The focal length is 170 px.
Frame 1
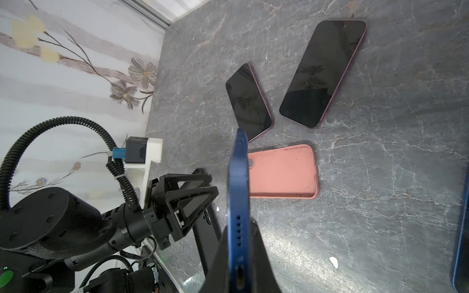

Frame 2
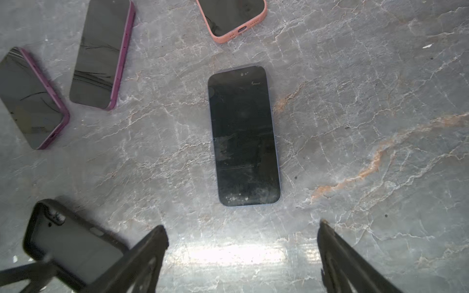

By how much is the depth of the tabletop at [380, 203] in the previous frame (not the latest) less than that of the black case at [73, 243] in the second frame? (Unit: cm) 2.9 centimeters
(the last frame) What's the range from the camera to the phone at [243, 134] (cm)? 18.7 centimeters
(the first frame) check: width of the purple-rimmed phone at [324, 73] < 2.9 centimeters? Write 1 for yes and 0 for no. 0
